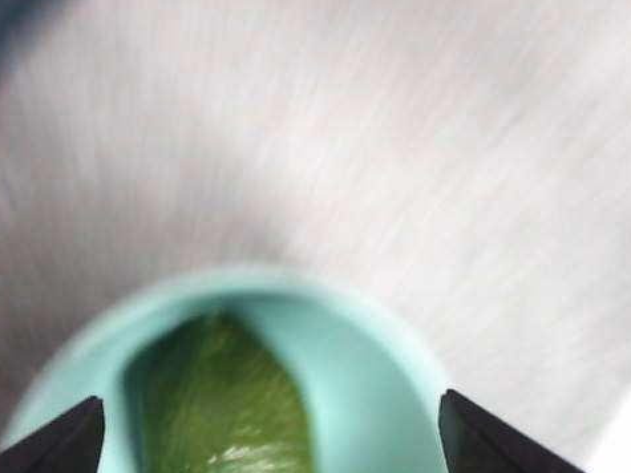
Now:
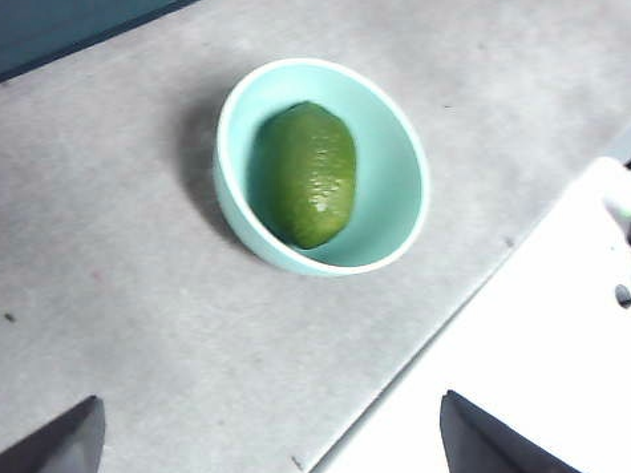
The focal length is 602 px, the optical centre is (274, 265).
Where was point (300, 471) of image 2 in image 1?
out of view
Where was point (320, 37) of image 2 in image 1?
[238, 86]
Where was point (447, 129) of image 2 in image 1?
[505, 186]
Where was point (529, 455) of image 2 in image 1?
on the gripper
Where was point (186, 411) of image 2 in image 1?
out of view
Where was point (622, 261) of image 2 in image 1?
out of view
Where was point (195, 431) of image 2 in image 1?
out of view
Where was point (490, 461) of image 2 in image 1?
on the gripper
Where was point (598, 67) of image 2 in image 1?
out of view
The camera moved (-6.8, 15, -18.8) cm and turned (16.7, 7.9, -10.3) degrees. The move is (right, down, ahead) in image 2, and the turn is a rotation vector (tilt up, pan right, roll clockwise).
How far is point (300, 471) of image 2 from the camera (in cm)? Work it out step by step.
In image 1: out of view, so can't triangulate
Depth by eye ~ 31.5 cm
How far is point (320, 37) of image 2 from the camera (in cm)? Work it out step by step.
In image 1: (238, 86)
Lens distortion: small
With the camera's turn undone = (238, 86) rotated by (-16.7, -7.9, 10.3) degrees = (173, 254)
Shift in y = 254 - 37 = 217 px
Pixels from centre = 254 - 265 = -11 px
Depth = (focal length * move down - pixels from centre * move ahead) / shift = (602 * 15 - (-11) * (-18.8)) / 217 = (9030 - 206.8) / 217 = 8823.2 / 217 = 40.7 cm
